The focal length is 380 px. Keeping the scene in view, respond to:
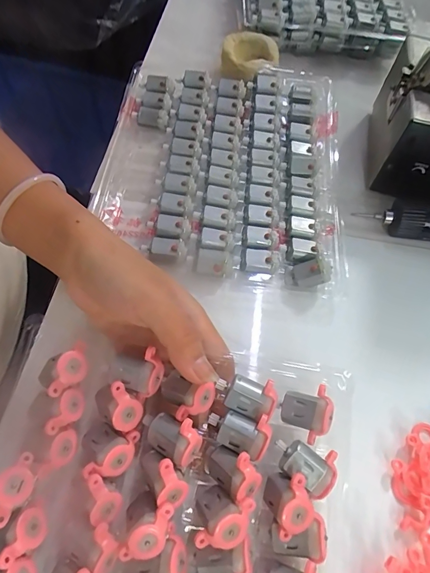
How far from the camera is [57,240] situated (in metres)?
0.244

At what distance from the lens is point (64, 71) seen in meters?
0.937

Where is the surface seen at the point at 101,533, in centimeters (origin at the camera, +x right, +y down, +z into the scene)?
(-5.6, 12.2, 18.8)

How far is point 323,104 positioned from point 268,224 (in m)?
0.152

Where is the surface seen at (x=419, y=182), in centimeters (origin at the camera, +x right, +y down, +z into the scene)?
(18.1, -9.1, 33.6)

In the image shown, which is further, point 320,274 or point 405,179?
point 405,179

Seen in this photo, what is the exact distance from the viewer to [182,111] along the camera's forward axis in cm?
36.8

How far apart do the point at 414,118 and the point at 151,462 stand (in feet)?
1.006

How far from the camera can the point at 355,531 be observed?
8.80 inches

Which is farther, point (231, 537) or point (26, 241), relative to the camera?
point (26, 241)

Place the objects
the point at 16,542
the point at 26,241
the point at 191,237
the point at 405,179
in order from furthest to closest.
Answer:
1. the point at 405,179
2. the point at 191,237
3. the point at 26,241
4. the point at 16,542

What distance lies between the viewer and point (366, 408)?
0.260 meters

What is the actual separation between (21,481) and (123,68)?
908mm

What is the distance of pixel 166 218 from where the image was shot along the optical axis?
0.301 meters

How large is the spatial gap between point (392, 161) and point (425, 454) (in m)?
0.232

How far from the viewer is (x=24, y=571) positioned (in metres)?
0.184

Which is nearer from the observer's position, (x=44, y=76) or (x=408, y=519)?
(x=408, y=519)

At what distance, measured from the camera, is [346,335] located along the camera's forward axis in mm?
285

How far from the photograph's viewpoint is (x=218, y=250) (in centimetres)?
29.3

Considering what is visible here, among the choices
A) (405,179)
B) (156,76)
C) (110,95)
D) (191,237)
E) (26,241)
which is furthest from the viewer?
(110,95)

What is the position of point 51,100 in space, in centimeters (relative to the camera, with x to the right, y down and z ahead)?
(-42.0, -47.8, 97.9)

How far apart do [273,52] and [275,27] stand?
3.8 cm

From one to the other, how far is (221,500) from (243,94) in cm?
35.2
